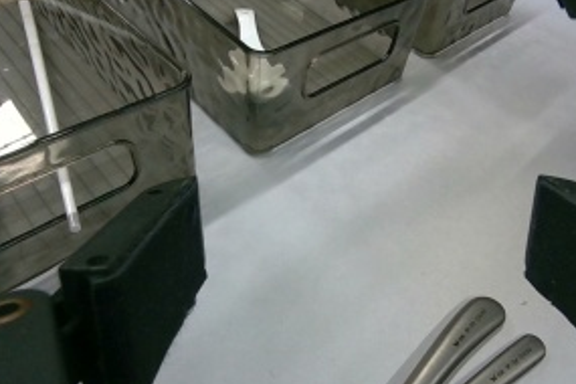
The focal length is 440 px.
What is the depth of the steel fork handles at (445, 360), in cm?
19.6
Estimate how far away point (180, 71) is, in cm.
20.0
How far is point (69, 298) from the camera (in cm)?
6.4
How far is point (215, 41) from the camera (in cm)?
23.5
